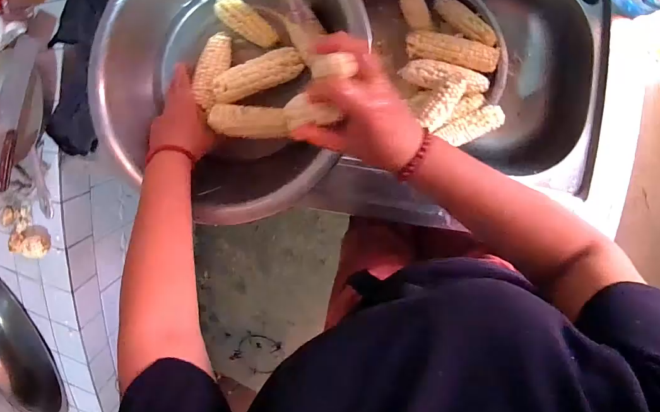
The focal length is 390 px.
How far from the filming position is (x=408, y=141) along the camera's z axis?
35.8 cm

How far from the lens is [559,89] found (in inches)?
22.76

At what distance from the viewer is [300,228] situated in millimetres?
1434

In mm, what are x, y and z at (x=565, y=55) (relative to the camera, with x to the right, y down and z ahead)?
(413, -264, 557)

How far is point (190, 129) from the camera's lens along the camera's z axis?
18.46 inches

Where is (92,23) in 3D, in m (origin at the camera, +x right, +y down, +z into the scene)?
(-0.393, -0.299, 0.501)

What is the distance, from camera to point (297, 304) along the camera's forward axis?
4.766ft

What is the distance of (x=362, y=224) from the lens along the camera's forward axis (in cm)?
99.2

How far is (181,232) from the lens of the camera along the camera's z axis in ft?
1.29

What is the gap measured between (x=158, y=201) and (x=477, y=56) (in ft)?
1.64

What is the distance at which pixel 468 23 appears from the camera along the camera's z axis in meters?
0.55

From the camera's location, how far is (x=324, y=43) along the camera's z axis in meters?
0.33

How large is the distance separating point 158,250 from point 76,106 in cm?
40.7

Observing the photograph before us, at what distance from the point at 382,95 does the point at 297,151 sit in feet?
1.07

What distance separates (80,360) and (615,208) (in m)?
1.12

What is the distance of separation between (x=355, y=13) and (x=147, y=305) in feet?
1.22

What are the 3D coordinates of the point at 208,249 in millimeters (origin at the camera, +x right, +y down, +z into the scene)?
(-459, 165, 1419)

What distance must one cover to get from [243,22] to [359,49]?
230mm
